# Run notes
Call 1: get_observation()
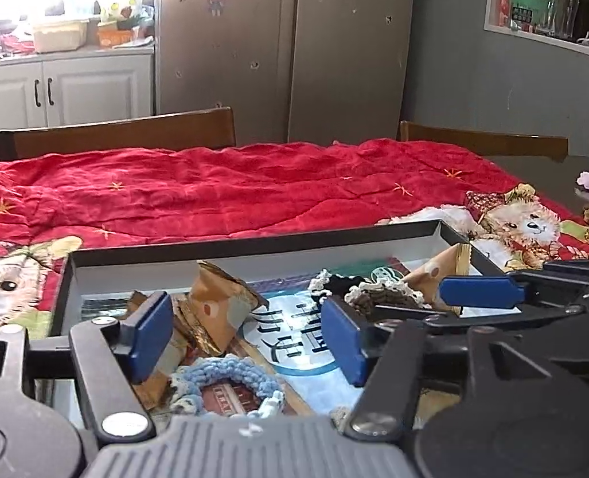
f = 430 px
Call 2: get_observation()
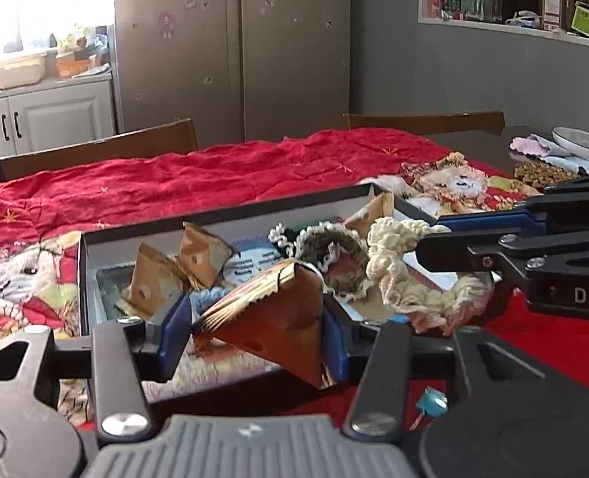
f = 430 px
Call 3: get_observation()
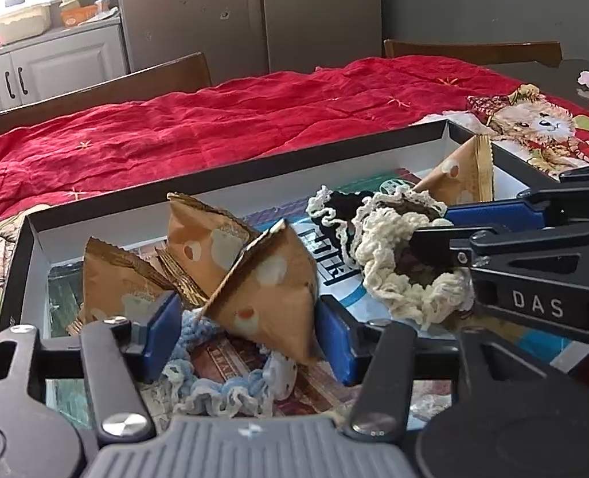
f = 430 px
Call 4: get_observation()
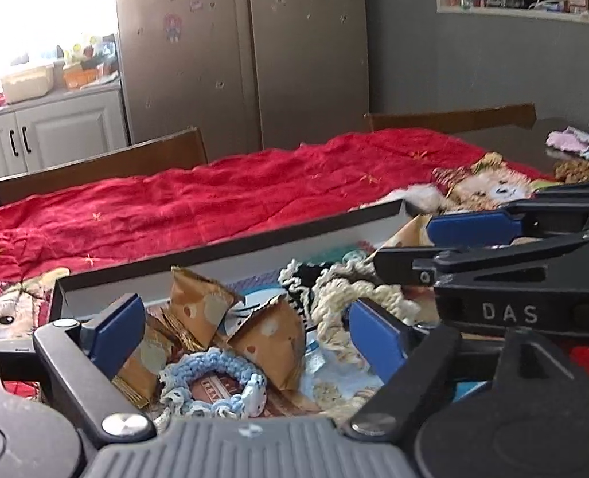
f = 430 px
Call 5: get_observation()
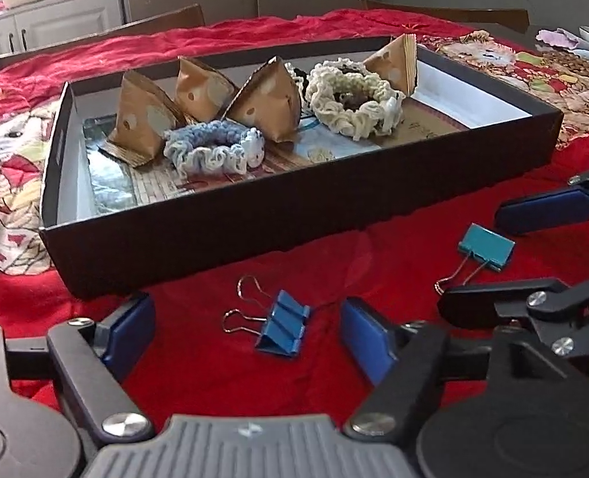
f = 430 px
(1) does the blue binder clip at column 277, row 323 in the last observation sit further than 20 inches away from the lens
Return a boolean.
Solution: false
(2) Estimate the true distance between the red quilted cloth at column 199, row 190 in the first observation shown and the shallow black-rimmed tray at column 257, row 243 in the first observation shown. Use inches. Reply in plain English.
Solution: I'd say 6.3 inches.
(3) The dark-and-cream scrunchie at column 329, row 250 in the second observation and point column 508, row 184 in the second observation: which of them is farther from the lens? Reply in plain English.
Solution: Point column 508, row 184 in the second observation, it's more distant.
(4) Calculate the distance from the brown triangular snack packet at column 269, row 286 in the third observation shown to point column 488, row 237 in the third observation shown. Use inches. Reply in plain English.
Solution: They're about 3.5 inches apart.
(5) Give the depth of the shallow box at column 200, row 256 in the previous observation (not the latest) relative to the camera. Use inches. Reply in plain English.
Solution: Somewhere near 13.2 inches.
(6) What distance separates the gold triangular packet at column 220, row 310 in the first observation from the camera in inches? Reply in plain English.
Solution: Close to 10.3 inches.
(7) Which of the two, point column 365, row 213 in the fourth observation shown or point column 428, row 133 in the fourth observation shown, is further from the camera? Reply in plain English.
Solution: Point column 428, row 133 in the fourth observation shown is deeper.
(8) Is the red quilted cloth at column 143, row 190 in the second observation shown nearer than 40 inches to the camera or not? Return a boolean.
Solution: true
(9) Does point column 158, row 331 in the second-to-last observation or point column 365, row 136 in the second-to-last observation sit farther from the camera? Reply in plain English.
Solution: Point column 365, row 136 in the second-to-last observation, it's more distant.
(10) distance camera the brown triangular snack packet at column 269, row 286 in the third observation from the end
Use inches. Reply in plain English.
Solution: Somewhere near 5.6 inches.
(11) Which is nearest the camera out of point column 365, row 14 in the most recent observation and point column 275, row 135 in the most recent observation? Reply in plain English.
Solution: That would be point column 275, row 135 in the most recent observation.
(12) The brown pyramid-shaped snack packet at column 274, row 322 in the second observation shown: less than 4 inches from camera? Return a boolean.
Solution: false
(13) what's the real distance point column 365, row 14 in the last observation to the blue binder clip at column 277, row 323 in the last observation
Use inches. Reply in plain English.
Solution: Roughly 25.4 inches in a straight line.
